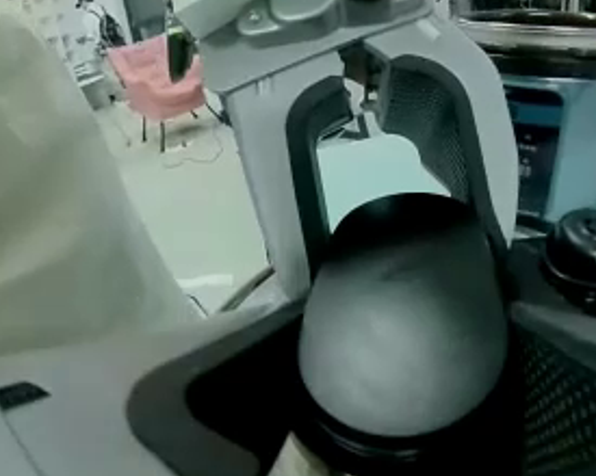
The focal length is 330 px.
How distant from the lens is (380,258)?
97mm

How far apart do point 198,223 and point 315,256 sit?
1797 millimetres

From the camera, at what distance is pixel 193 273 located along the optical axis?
1.566m

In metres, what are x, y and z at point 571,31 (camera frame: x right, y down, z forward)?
(0.205, -0.155, 0.158)

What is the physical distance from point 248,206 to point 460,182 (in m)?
1.732

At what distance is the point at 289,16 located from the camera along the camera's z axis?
0.361 feet

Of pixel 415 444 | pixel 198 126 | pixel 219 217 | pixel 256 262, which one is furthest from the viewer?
pixel 198 126

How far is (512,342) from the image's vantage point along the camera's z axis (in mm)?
72

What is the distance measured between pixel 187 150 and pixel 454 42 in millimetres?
2733

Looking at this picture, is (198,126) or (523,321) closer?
(523,321)

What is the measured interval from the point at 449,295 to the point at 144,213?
222.6cm

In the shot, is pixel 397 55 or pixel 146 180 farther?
pixel 146 180

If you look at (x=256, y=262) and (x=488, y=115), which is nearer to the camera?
(x=488, y=115)

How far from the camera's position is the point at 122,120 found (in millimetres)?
3467

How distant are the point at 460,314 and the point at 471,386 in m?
0.019

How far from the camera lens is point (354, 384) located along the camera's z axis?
0.244 ft

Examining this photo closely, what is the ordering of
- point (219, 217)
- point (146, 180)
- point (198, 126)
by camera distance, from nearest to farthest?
point (219, 217) → point (146, 180) → point (198, 126)

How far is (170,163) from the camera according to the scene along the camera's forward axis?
2505mm

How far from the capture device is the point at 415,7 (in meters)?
0.109

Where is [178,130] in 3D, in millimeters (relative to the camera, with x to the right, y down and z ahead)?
(-1123, -919, 2979)

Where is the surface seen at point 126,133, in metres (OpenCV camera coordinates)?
(-1.741, -0.937, 3.186)

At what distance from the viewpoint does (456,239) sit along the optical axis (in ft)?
0.304

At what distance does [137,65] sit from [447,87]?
10.604 feet
